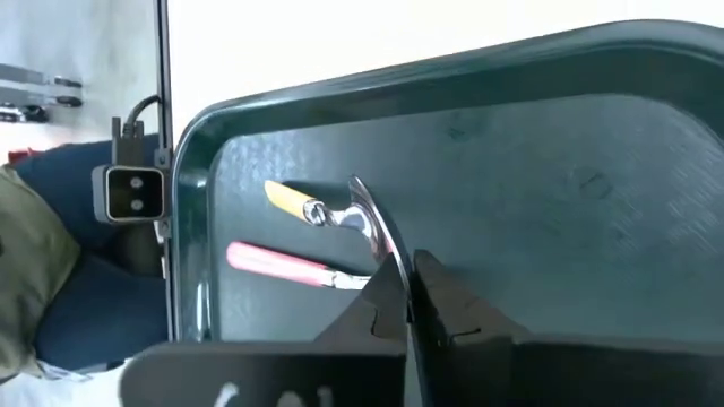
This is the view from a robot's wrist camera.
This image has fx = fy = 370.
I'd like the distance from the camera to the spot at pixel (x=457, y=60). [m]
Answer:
0.167
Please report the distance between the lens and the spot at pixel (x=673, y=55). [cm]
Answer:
12.7
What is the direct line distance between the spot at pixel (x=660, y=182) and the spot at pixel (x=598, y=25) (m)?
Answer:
0.066
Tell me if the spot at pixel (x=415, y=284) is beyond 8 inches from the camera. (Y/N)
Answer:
N
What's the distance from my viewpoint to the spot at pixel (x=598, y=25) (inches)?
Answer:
5.5
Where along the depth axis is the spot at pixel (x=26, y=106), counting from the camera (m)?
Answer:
2.135
